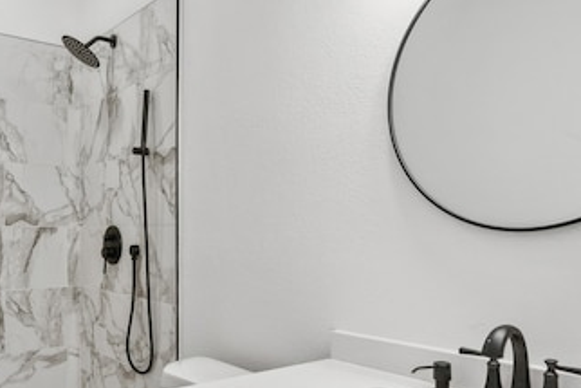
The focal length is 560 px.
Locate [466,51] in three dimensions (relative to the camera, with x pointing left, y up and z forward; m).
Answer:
(-0.38, 0.31, 1.35)

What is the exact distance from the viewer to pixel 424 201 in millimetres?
1392

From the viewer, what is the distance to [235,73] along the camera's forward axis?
193 cm

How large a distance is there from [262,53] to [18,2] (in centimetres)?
160

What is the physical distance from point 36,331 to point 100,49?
4.66ft

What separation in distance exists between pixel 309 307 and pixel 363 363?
245 millimetres

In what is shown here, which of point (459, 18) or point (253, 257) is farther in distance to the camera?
point (253, 257)

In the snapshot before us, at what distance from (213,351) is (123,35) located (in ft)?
4.81

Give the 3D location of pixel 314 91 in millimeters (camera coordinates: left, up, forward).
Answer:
(-59, 287, 1652)

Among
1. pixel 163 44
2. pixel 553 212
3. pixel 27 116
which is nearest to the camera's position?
pixel 553 212

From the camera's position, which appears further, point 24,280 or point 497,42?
point 24,280

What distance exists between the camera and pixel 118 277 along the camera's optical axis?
8.11 feet

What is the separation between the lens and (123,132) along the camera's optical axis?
247cm

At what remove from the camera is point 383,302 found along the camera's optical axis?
144 cm

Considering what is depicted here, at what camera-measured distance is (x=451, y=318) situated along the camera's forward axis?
1.32 m

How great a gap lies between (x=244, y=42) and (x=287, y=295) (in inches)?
33.1

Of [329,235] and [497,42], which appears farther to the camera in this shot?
[329,235]

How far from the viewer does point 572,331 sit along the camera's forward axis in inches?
45.4

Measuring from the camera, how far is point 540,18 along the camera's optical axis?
1252mm

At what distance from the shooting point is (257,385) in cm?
124

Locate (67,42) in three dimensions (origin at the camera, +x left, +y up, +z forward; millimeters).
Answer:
(946, 640, 2322)

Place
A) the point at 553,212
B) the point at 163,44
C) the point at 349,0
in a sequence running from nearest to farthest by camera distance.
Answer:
1. the point at 553,212
2. the point at 349,0
3. the point at 163,44

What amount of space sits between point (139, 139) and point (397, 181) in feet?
4.30
